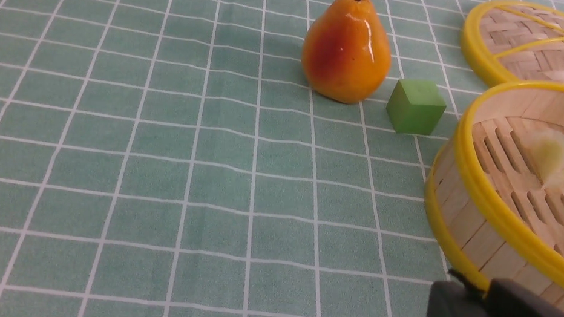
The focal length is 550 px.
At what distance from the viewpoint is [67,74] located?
45.2 centimetres

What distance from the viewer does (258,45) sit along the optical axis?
538 millimetres

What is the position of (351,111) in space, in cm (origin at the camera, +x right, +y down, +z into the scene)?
(6.2, -4.2, 49.7)

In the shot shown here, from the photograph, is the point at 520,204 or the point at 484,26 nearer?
the point at 520,204

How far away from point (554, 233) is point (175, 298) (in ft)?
0.90

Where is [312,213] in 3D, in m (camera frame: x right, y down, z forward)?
(0.023, 0.041, 0.402)

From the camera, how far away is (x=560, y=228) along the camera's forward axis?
1.334ft

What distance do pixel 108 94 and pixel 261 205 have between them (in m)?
0.16

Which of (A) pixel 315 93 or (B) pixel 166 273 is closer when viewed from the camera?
(B) pixel 166 273

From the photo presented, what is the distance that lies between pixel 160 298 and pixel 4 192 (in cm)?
13.1

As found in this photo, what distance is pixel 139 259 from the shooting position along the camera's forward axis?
34.4 centimetres

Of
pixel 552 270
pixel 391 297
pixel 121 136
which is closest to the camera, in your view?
pixel 552 270

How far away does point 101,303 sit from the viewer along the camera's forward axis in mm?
317

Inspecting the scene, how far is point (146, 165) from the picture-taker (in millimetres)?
401

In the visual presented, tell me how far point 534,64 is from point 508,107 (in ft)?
0.41

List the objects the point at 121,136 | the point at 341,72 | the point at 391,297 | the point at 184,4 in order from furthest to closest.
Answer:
the point at 184,4
the point at 341,72
the point at 121,136
the point at 391,297

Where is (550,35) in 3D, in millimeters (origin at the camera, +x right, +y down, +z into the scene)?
(296, -135, 624)

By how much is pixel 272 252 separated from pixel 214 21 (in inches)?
11.00

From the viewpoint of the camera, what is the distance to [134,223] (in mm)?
362

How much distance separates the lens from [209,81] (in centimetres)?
48.5

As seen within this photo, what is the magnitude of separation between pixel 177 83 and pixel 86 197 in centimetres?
14.5

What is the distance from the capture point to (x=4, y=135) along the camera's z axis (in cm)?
39.3

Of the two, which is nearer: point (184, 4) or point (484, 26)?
point (184, 4)
